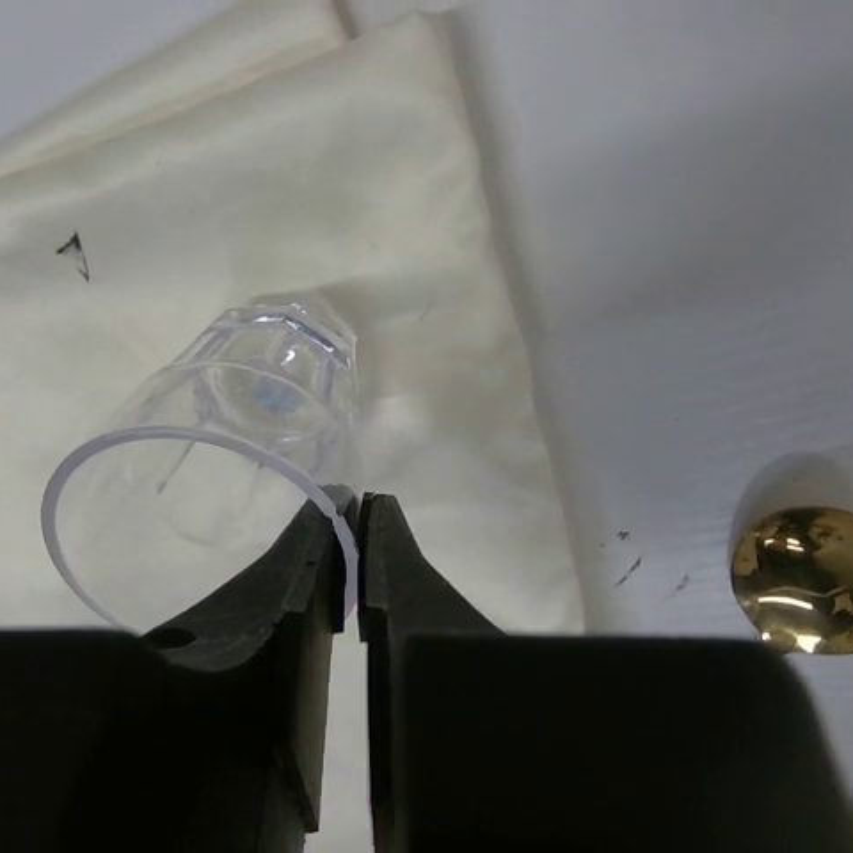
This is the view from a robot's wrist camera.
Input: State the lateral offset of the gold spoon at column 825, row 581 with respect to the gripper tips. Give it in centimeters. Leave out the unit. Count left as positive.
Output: -11.2
